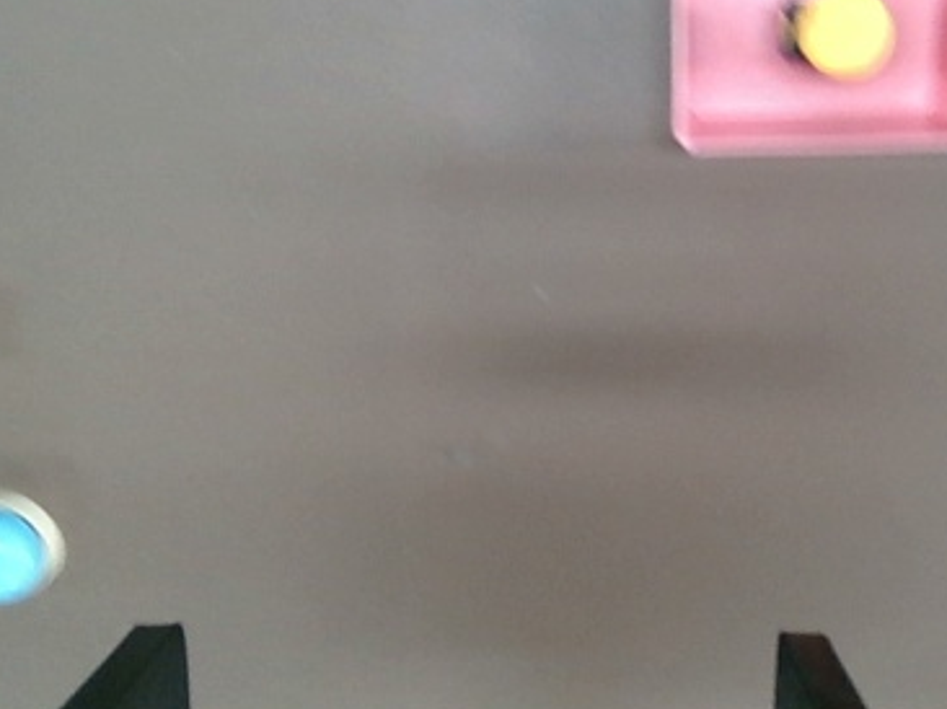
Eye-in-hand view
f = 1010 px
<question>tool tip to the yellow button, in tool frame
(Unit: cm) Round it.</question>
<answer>right by 14, then up by 14, then forward by 29</answer>
